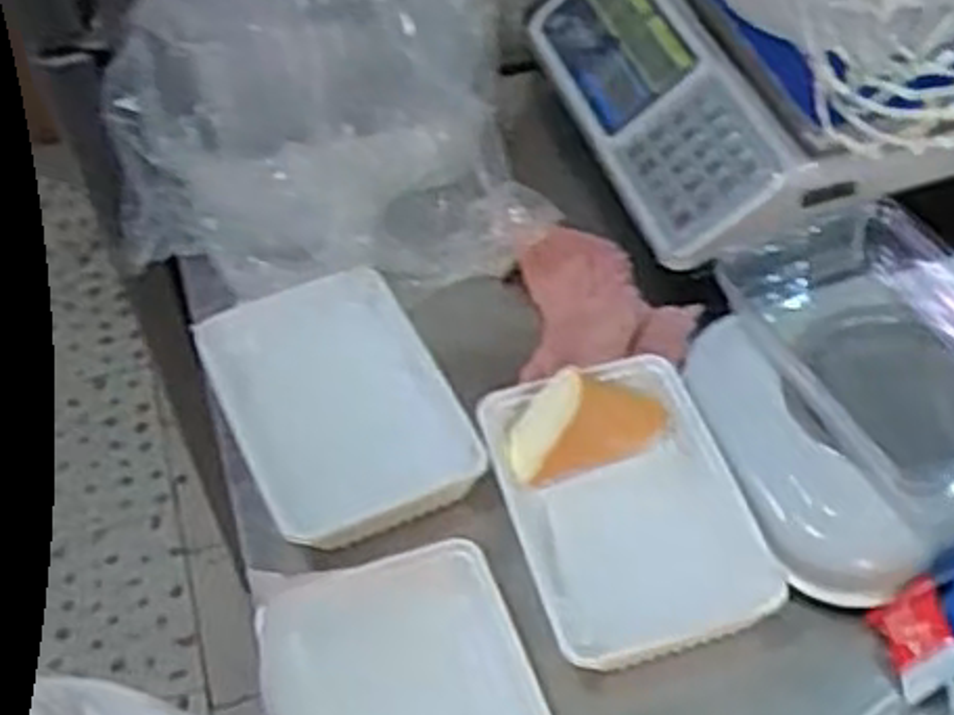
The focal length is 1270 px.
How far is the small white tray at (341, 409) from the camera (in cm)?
79.5
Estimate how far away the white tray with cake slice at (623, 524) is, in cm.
75.0
